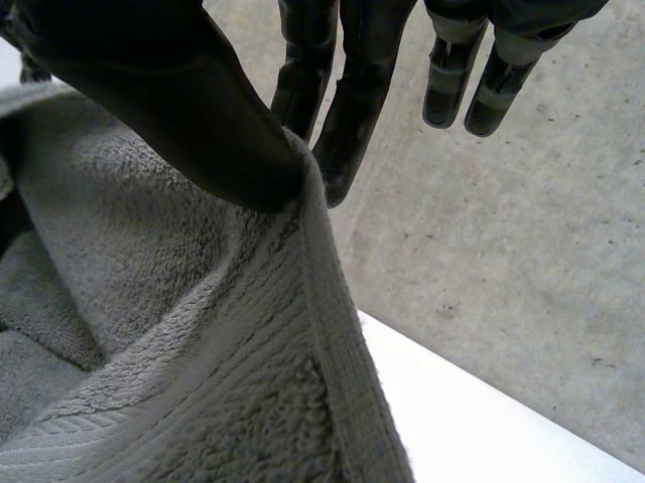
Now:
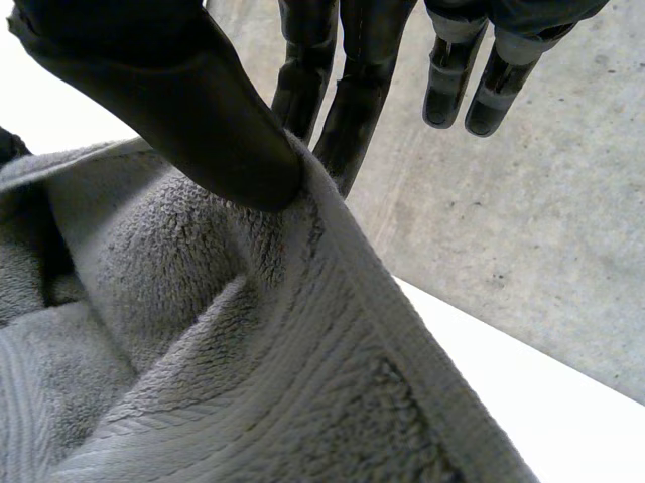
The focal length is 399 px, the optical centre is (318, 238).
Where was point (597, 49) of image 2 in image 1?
[538, 99]
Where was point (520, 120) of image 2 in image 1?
[470, 159]
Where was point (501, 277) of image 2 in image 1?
[450, 308]
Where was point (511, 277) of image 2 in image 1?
[460, 309]
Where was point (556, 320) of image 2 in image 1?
[501, 352]
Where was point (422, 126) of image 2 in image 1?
[381, 158]
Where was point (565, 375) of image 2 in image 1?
[508, 406]
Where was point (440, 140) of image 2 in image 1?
[396, 173]
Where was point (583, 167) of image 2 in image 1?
[525, 207]
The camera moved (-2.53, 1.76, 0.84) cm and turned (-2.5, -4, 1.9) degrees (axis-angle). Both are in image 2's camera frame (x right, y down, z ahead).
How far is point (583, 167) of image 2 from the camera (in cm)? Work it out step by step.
Same point in image 1: (525, 207)
Lens distortion: small
Without the rotation = (525, 207) rotated by (2.5, 4, -1.9) degrees = (561, 180)
Parallax in x = 561 − 583 = -22 px
Pixels from centre = 561 − 318 = 243 px
Depth = (focal length × move right − pixels from centre × move ahead) ÷ parallax = (399 × (-2.53) − 243 × 0.84) ÷ (-22) = (-1009.47 − 204.12) ÷ (-22) = -1213.59 ÷ (-22) = 55.2 cm
